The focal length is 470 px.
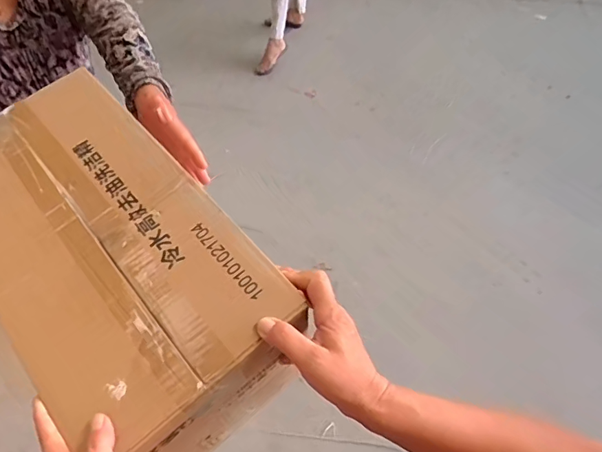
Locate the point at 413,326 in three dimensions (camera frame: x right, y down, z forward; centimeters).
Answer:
(39.9, 36.4, 175.6)

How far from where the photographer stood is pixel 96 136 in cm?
51.8

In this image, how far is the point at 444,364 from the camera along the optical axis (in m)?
1.755

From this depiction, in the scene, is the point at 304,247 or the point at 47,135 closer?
the point at 47,135

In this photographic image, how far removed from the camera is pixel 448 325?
173.2 centimetres

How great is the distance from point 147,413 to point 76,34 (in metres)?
0.781

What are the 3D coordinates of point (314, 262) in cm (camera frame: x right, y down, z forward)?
(4.8, 14.1, 183.2)

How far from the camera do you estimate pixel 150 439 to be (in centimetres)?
37.3

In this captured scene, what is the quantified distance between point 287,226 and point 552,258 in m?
0.896

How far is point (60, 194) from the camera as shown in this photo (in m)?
0.482

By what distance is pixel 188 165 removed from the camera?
0.608m

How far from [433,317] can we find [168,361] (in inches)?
57.58

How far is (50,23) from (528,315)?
1729 millimetres

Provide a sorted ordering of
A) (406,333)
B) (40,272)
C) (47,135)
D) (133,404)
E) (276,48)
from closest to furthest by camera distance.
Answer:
(133,404) < (40,272) < (47,135) < (406,333) < (276,48)

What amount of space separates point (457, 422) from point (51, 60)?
35.97 inches

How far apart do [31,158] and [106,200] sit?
4.28 inches

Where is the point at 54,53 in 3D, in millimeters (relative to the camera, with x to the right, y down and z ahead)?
(-480, -335, 864)

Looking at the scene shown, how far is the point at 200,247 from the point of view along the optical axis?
0.451 meters

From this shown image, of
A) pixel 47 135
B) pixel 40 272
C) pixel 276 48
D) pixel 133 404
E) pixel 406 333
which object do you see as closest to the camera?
pixel 133 404

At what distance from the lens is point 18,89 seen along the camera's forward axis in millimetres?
858

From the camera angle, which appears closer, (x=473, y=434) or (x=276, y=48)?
(x=473, y=434)

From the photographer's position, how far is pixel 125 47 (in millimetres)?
697

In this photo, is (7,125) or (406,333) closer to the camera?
(7,125)
